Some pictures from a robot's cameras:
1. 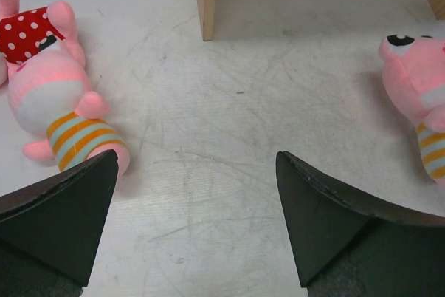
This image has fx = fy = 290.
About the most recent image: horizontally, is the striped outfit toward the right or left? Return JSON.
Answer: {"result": "left"}
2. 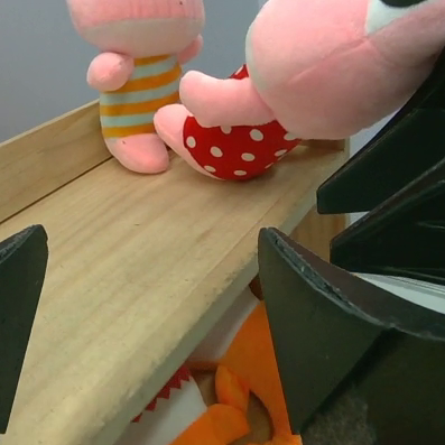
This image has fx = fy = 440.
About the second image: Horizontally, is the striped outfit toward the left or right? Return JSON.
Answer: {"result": "left"}
